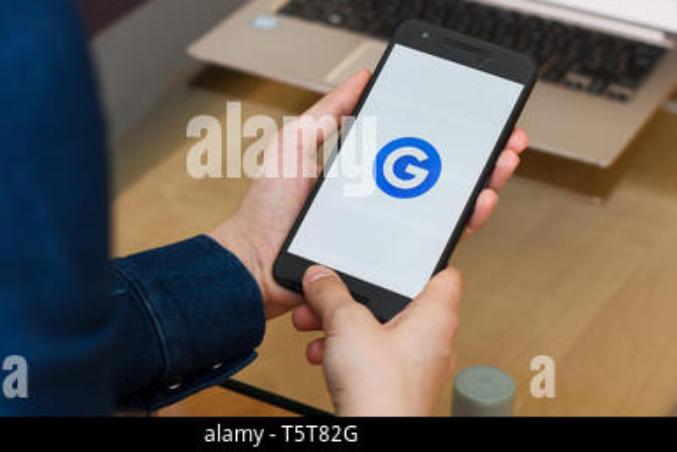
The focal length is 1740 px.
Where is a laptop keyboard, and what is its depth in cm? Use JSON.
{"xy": [484, 23], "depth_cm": 110.0}
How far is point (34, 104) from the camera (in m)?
0.53
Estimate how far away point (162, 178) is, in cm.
102.5
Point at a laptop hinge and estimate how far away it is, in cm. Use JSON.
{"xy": [512, 2], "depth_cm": 112.5}
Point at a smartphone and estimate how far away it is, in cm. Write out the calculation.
Location: (410, 166)
Opposite edges: (298, 289), (484, 43)
Size in the image = √((484 - 298)² + (289 - 43)²) = 308 px
Physical size ≈ 15.3 cm
Depth = focal length × physical size / size in the image = 1740 × 15.3 / 308 = 86.4 cm
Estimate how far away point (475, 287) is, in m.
0.94
